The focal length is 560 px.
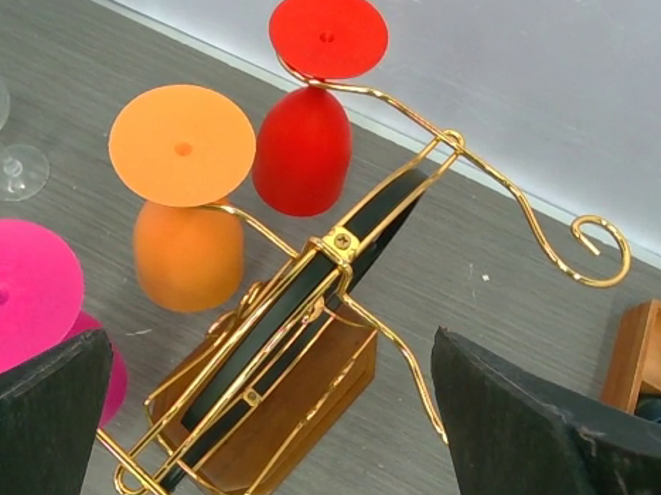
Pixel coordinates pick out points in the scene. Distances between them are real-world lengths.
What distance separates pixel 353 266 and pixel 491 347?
1.120ft

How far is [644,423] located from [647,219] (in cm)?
61.3

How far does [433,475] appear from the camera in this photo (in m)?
0.504

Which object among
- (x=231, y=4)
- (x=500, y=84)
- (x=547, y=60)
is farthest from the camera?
(x=231, y=4)

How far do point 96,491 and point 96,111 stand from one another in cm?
40.1

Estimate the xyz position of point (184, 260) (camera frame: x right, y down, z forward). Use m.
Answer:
(-0.095, 0.009, 0.356)

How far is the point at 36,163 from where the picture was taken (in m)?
0.567

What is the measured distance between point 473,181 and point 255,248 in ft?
0.852

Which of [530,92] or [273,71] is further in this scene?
[273,71]

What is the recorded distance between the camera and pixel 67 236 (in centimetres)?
54.2

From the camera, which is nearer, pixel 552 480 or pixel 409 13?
pixel 552 480

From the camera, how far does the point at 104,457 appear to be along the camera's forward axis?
0.462m

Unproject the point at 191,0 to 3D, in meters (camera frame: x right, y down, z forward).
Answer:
(-0.160, -0.284, 0.639)

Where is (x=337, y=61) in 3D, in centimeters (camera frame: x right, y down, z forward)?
(0.4, -11.3, 34.7)

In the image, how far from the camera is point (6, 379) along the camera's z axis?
0.324 ft

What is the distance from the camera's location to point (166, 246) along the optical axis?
350mm

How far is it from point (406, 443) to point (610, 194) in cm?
34.5

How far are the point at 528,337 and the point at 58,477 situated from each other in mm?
536

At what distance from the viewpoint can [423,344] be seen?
0.556 metres

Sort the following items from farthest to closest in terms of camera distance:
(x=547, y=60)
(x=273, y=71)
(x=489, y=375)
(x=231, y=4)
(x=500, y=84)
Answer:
1. (x=273, y=71)
2. (x=231, y=4)
3. (x=500, y=84)
4. (x=547, y=60)
5. (x=489, y=375)

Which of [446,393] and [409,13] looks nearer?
[446,393]

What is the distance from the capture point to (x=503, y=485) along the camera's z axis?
105mm

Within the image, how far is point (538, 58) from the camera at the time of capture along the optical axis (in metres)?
0.526
